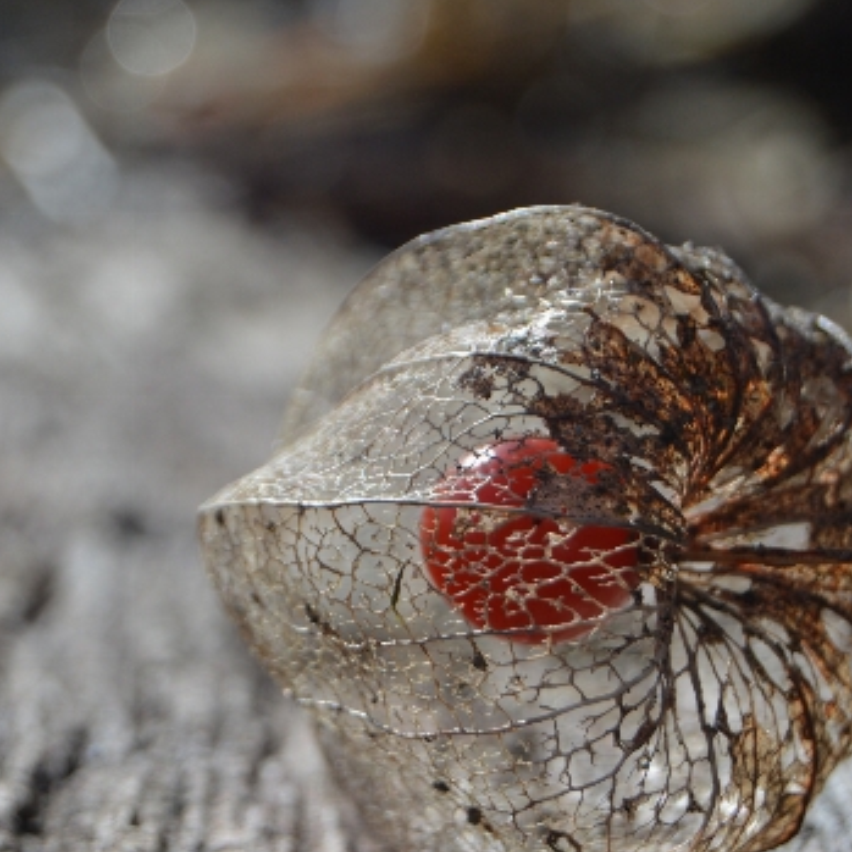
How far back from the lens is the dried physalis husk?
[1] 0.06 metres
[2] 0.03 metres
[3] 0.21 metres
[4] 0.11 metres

[4] 0.11 metres

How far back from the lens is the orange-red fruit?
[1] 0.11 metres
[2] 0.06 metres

[1] 0.11 metres

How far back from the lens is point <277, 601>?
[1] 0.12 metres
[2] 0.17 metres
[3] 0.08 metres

[1] 0.12 metres

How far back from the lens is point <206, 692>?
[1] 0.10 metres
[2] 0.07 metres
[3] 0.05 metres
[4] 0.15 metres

[4] 0.15 metres

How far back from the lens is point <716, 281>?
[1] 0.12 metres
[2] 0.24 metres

[1] 0.12 metres

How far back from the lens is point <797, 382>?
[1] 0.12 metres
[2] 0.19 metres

[1] 0.12 metres

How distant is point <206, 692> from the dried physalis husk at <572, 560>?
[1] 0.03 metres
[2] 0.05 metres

[2] 0.05 metres

